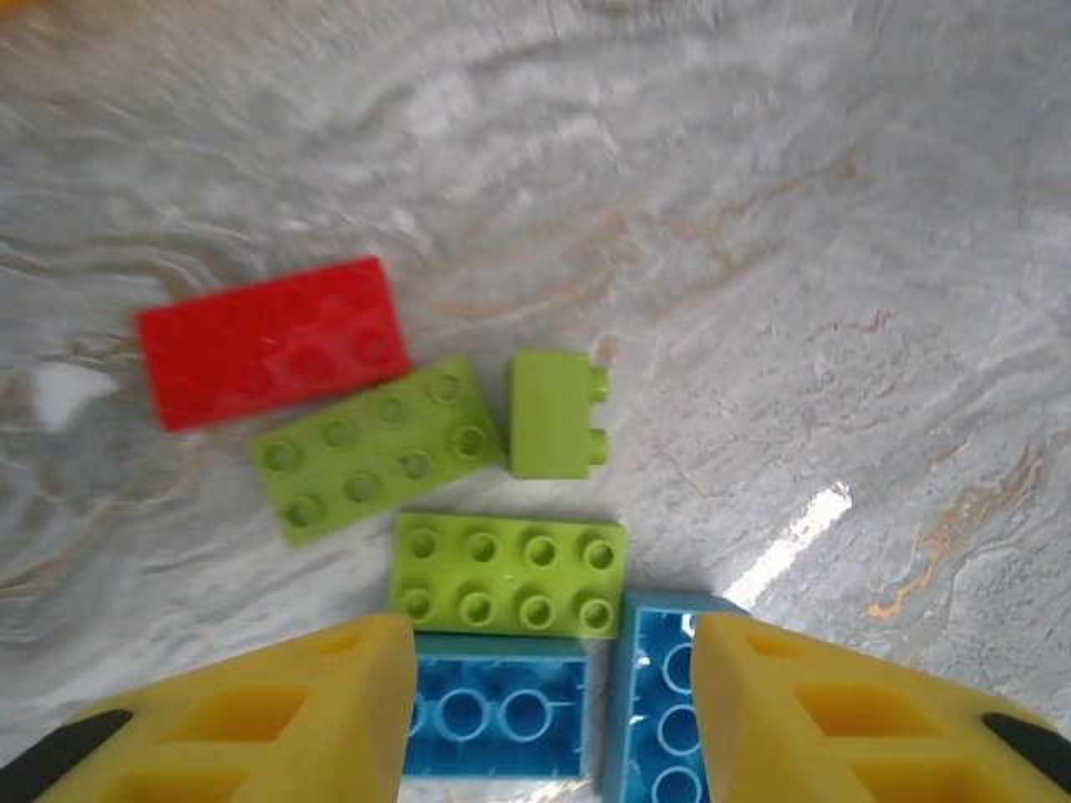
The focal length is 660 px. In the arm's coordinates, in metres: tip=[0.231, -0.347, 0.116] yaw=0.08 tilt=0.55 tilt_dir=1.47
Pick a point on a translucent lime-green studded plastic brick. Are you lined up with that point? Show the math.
Translucent lime-green studded plastic brick: pixel (471, 572)
Where the gripper would land: (519, 561)
Gap right in the image ≈ -0.013 m
Gap up in the image ≈ -0.003 m
Image right, in the arm's axes = (cos(yaw), sin(yaw)) = (cos(0.08), sin(0.08)) = (0.997, 0.080)
Image up, in the arm's axes = (-sin(yaw), cos(yaw)) = (-0.080, 0.997)
Move = gap right × image right + gap up × image up = -0.013 × (0.997, 0.080) + (-0.003) × (-0.080, 0.997) = (-0.013, -0.004) m
Target = tip + move = (0.231, -0.347) + (-0.013, -0.004) = (0.218, -0.351) m
Length of the move = √((-0.013)² + (-0.004)²) = 0.014 m
Lined up (within 0.02 m)? 0.014 < 0.02, so yes
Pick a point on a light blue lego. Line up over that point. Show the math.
Light blue lego: pixel (499, 706)
Where the gripper would land: (519, 561)
Gap right in the image ≈ -0.006 m
Gap up in the image ≈ -0.036 m
Image right, in the arm's axes = (cos(yaw), sin(yaw)) = (cos(0.08), sin(0.08)) = (0.997, 0.080)
Image up, in the arm's axes = (-sin(yaw), cos(yaw)) = (-0.080, 0.997)
Move = gap right × image right + gap up × image up = -0.006 × (0.997, 0.080) + (-0.036) × (-0.080, 0.997) = (-0.003, -0.036) m
Target = tip + move = (0.231, -0.347) + (-0.003, -0.036) = (0.228, -0.383) m
Length of the move = √((-0.003)² + (-0.036)²) = 0.036 m
Already lined up (within 0.02 m)? 0.036 ≥ 0.02, so no
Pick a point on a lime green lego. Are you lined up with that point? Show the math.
Lime green lego: pixel (556, 385)
Where the gripper would land: (519, 561)
Gap right in the image ≈ 0.008 m
Gap up in the image ≈ 0.046 m
Image right, in the arm's axes = (cos(yaw), sin(yaw)) = (cos(0.08), sin(0.08)) = (0.997, 0.080)
Image up, in the arm's axes = (-sin(yaw), cos(yaw)) = (-0.080, 0.997)
Move = gap right × image right + gap up × image up = 0.008 × (0.997, 0.080) + 0.046 × (-0.080, 0.997) = (0.004, 0.047) m
Target = tip + move = (0.231, -0.347) + (0.004, 0.047) = (0.235, -0.300) m
Length of the move = √(0.004² + 0.047²) = 0.047 m
Lined up (within 0.02 m)? 0.047 ≥ 0.02, so no
